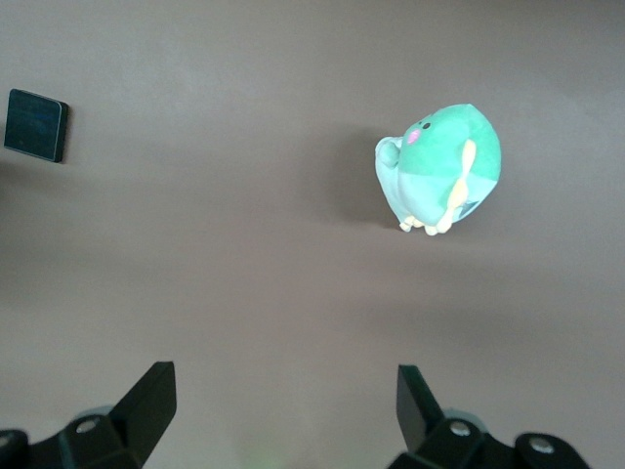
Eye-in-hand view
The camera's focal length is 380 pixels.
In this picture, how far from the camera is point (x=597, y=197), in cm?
It's roughly 55.0 cm from the lens.

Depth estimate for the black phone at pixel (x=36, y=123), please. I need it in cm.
The black phone at pixel (x=36, y=123) sits about 52.8 cm away.

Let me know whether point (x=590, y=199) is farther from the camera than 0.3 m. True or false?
true

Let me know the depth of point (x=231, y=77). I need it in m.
Depth: 0.521 m.

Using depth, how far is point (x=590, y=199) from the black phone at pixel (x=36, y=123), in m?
That's roughly 0.805 m.

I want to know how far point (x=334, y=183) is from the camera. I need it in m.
Estimated at 0.550 m.

